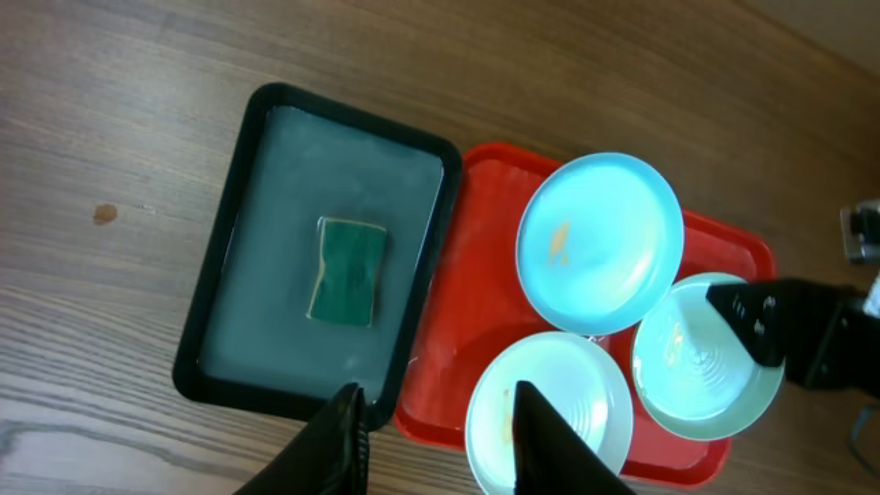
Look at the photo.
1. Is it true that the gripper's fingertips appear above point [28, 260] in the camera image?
No.
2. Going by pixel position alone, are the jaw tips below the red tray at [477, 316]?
Yes.
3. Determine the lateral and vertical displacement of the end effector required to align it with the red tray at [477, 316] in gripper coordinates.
Go 37 mm right and 185 mm down.
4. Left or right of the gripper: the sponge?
Going by the photo, left.
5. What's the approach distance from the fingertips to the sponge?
Roughly 280 mm.
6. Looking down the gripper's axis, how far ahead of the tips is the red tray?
Looks like 300 mm.
